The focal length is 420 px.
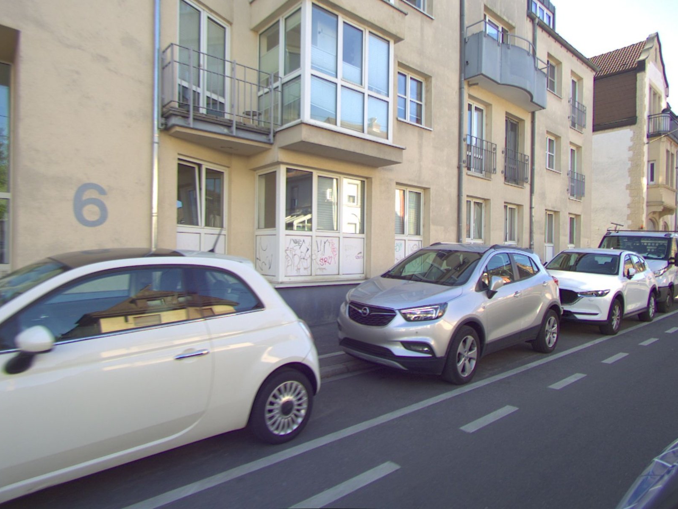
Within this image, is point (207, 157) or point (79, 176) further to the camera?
point (207, 157)

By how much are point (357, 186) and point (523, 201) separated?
294 inches

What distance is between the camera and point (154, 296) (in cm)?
289

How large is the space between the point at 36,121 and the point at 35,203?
1011 mm

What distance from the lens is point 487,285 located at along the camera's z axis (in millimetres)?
5520

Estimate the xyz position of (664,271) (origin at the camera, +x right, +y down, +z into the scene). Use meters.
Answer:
(8.79, 0.44, 11.59)

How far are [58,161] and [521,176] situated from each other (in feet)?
41.8

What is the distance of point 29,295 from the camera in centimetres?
233

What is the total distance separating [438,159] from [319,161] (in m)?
3.92

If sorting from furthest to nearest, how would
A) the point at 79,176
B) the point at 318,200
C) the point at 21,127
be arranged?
the point at 318,200 → the point at 79,176 → the point at 21,127

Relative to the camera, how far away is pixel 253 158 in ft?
27.2

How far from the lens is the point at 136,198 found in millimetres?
6402

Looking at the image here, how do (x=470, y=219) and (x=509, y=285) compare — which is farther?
(x=470, y=219)

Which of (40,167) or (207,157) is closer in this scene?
(40,167)

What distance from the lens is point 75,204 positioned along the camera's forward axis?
5672mm

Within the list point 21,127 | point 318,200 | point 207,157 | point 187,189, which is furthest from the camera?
point 187,189

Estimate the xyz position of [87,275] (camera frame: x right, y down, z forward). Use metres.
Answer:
(-1.53, 0.12, 2.52)

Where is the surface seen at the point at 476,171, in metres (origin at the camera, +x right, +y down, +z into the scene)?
(4.02, -2.34, 12.38)

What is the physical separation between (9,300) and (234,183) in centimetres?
614

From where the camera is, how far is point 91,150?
5846 millimetres

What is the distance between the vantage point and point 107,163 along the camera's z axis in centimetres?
602

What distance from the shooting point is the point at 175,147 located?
6.94 meters

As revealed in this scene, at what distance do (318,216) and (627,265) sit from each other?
6620 millimetres
